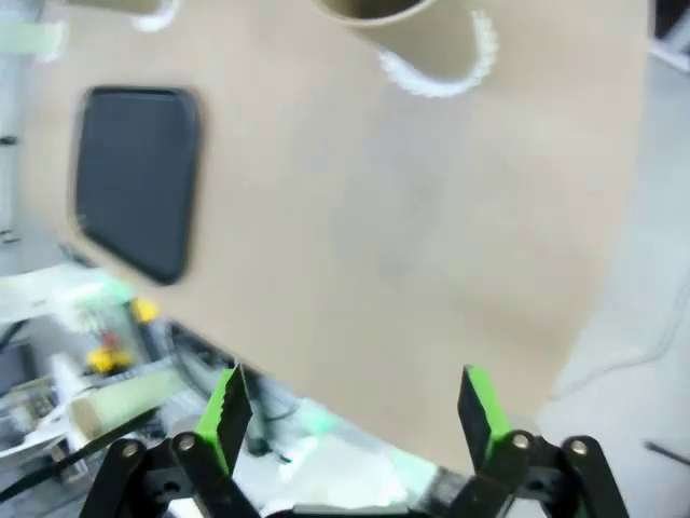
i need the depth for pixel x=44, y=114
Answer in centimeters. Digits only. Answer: 62.8
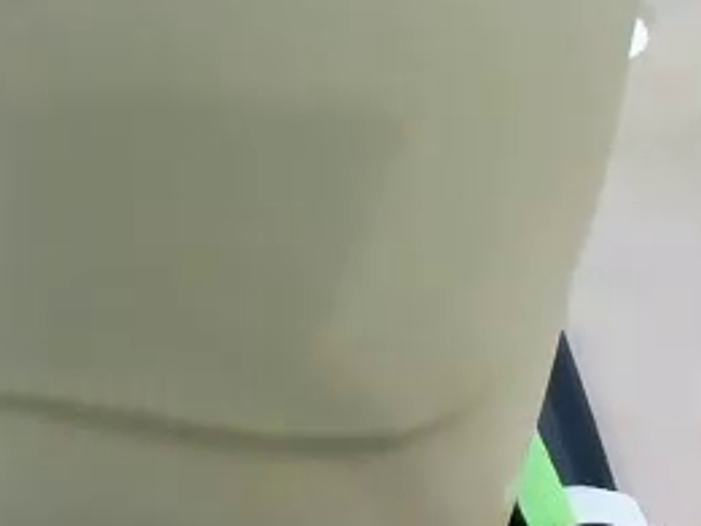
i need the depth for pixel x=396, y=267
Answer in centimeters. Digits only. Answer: 6.8
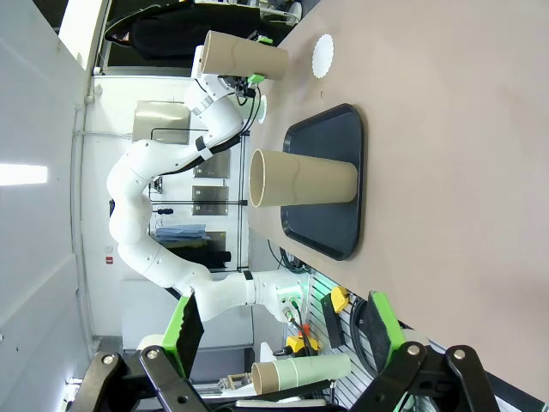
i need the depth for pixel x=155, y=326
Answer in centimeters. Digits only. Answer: 403.1
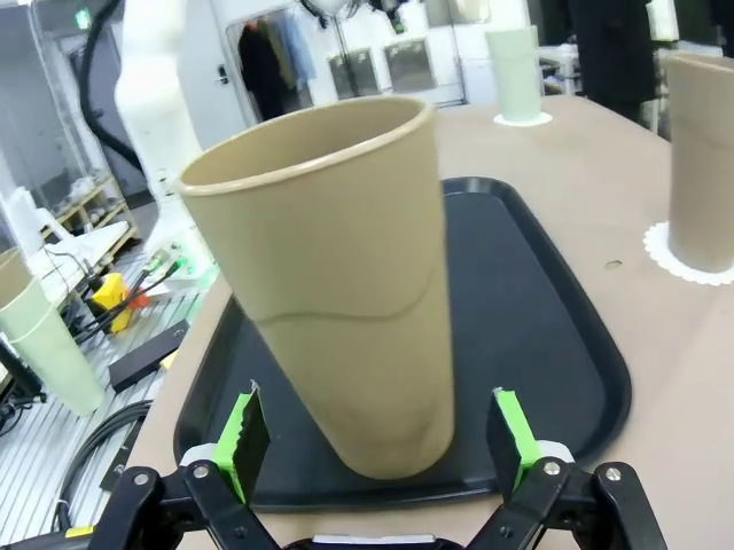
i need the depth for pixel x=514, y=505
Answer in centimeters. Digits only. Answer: 7.7
